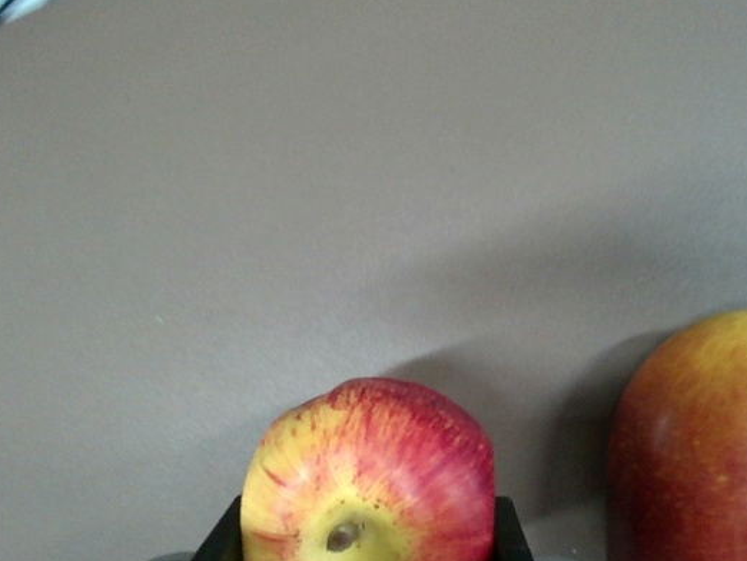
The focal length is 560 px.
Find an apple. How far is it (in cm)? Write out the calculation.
Pixel: (368, 517)
Edges: (241, 523), (492, 523)
Apparent size = 492 - 241 = 251 px
True size ~ 6.0 cm
Distance = focal length * true size / apparent size = 560 * 6.0 / 251 = 13.4 cm
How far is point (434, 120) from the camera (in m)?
0.210
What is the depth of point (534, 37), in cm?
20.6
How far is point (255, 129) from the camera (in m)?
0.220
